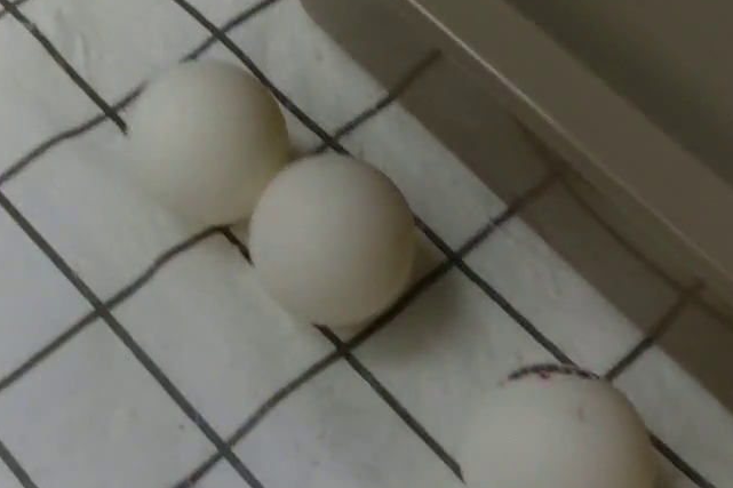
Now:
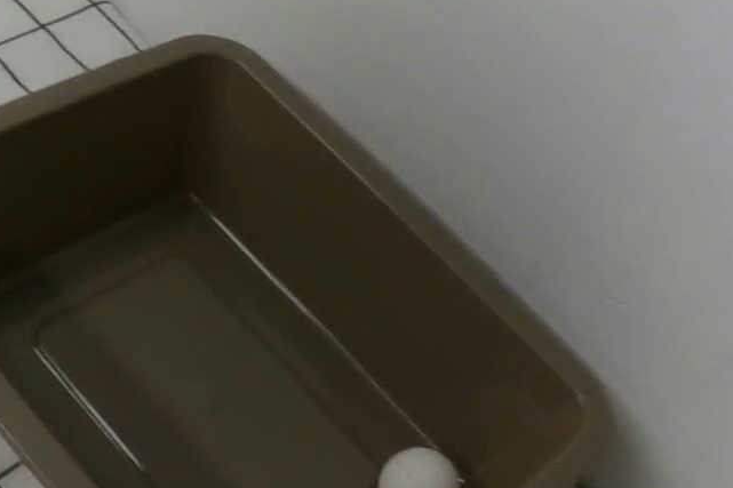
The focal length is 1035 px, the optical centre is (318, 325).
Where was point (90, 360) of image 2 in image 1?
[575, 40]
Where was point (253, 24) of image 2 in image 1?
out of view
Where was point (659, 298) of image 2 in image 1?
out of view
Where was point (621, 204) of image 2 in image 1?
out of view
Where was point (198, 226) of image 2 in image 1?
out of view
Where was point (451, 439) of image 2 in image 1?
out of view
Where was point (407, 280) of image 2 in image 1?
out of view
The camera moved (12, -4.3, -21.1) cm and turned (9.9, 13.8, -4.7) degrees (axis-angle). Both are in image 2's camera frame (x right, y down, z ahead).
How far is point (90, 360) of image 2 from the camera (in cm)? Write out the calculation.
Match in image 1: (575, 40)
Lens distortion: small
Without the rotation = (575, 40) rotated by (-9.9, -13.8, 4.7) degrees = (330, 242)
Disparity in x = 330 - 90 = 240 px
Pixels from centre = 330 - 318 = 12 px
Depth = (focal length * move right - pixels from centre * move ahead) / disparity = (1035 * 12 - 12 * (-21.1)) / 240 = (12420 - (-253.2)) / 240 = 12673.2 / 240 = 52.8 cm
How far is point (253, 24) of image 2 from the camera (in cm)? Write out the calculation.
Match in image 1: out of view, so can't triangulate
Depth by eye: about 58.3 cm
